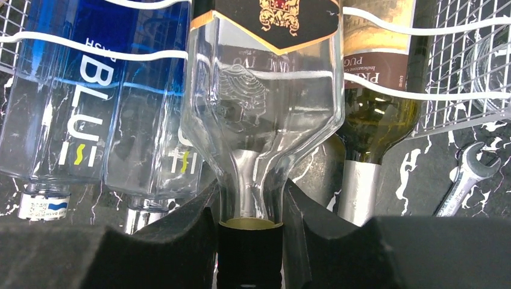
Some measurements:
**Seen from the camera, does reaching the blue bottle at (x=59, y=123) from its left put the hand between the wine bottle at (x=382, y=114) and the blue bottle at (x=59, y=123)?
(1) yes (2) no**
(2) no

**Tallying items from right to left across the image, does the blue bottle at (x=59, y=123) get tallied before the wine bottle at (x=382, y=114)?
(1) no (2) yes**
(1) no

